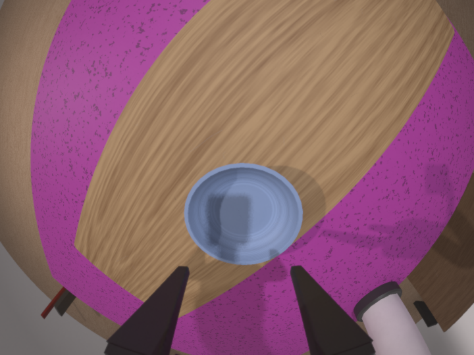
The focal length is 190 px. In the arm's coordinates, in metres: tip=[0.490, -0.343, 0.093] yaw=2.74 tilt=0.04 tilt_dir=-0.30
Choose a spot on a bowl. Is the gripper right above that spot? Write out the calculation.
Bowl: at (243, 213)
Going straight down, the gripper lands at: (243, 208)
Error right in the image ≈ 0.000 m
Error up in the image ≈ -0.005 m
Image right, in the arm's axes = (cos(yaw), sin(yaw)) = (cos(2.74), sin(2.74)) = (-0.920, 0.391)
Image up, in the arm's axes = (-sin(yaw), cos(yaw)) = (-0.391, -0.920)
Move = error right × image right + error up × image up = 0.000 × (-0.920, 0.391) + (-0.005) × (-0.391, -0.920) = (0.002, 0.005) m
Goal = tip + move = (0.490, -0.343) + (0.002, 0.005) = (0.492, -0.338) m
Length of the move = √(0.002² + 0.005²) = 0.005 m
Lined up (within 0.02 m)? 0.005 < 0.02, so yes
